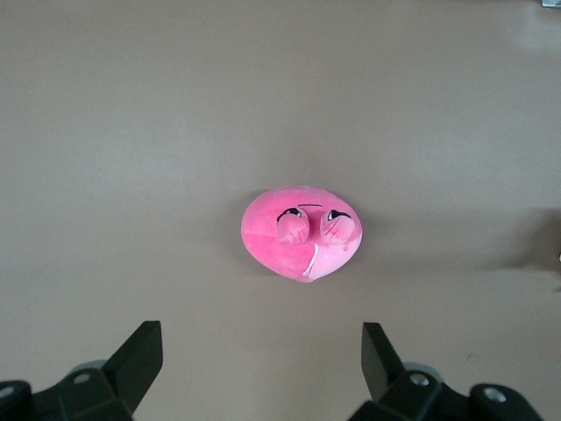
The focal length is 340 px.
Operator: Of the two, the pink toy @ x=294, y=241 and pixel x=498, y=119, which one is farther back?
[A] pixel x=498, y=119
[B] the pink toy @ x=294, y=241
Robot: A
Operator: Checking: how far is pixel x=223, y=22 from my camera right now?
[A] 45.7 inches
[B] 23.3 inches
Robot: B
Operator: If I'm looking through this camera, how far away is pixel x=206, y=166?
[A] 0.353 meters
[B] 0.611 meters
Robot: B
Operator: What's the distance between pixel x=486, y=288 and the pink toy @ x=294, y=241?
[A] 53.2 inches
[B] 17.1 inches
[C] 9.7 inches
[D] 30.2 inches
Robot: B
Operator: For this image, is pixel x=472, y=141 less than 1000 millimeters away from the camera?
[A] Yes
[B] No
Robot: A
